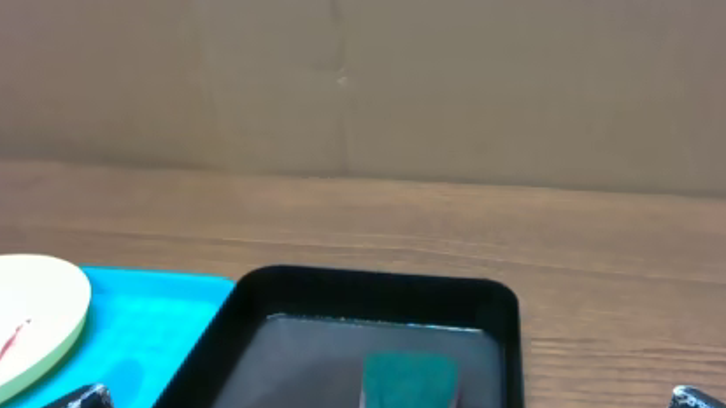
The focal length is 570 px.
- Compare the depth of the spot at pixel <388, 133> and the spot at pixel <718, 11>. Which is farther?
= spot at pixel <388, 133>
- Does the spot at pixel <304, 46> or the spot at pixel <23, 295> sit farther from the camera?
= spot at pixel <304, 46>
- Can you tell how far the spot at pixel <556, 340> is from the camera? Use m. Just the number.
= 0.38
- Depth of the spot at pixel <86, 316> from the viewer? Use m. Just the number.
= 0.43
